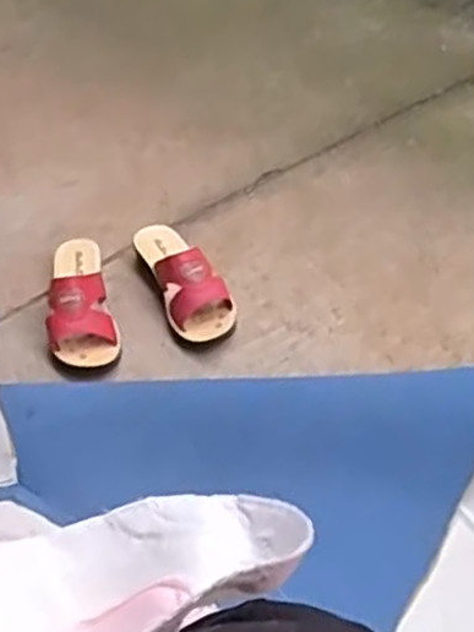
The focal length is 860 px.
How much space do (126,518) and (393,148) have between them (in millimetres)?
993

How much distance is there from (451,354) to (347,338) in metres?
0.128

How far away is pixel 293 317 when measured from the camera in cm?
112.8

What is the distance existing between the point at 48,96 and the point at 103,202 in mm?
334

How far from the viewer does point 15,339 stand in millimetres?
1099

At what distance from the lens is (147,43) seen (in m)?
1.624

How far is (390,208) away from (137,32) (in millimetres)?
686

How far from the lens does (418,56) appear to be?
1588 millimetres

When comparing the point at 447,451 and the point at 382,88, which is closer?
the point at 447,451

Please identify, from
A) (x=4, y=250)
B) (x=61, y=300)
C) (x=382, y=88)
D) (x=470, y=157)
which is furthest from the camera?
(x=382, y=88)

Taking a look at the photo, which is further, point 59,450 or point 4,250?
point 4,250

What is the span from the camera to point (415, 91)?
1.508m

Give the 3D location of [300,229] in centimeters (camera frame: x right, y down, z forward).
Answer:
(9.1, -12.5, 124.6)

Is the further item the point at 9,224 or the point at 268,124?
the point at 268,124

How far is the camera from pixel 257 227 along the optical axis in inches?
49.50

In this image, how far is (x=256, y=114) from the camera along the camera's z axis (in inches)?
57.17

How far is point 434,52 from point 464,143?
0.293 metres

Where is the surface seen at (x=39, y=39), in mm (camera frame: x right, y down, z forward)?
(-386, -542, 1652)

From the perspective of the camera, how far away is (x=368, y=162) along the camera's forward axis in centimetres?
136.7

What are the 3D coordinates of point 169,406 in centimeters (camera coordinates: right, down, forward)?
(-7.7, 10.1, 97.5)

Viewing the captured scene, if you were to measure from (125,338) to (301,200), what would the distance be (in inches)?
14.54

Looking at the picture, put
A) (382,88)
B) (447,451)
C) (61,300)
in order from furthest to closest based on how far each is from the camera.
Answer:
1. (382,88)
2. (61,300)
3. (447,451)

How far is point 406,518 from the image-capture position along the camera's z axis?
90.8cm
